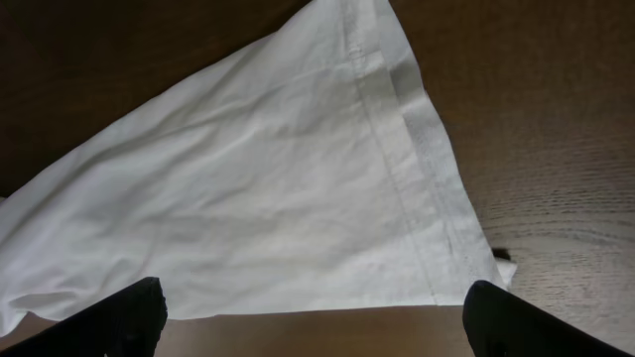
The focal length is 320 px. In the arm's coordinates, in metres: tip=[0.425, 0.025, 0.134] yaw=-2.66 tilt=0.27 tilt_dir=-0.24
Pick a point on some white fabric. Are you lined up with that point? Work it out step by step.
White fabric: pixel (256, 192)
Where the gripper would land: (355, 178)
Error right in the image ≈ -0.075 m
Error up in the image ≈ -0.016 m
Image right, in the arm's axes = (cos(yaw), sin(yaw)) = (cos(-2.66), sin(-2.66)) = (-0.886, -0.463)
Image up, in the arm's axes = (-sin(yaw), cos(yaw)) = (0.463, -0.886)
Move = error right * image right + error up * image up = -0.075 * (-0.886, -0.463) + (-0.016) * (0.463, -0.886) = (0.059, 0.049) m
Goal = tip + move = (0.425, 0.025) + (0.059, 0.049) = (0.484, 0.074) m
Distance to move = sqrt(0.059^2 + 0.049^2) = 0.077 m
Lined up (within 0.02 m)? 0.077 >= 0.02, so no
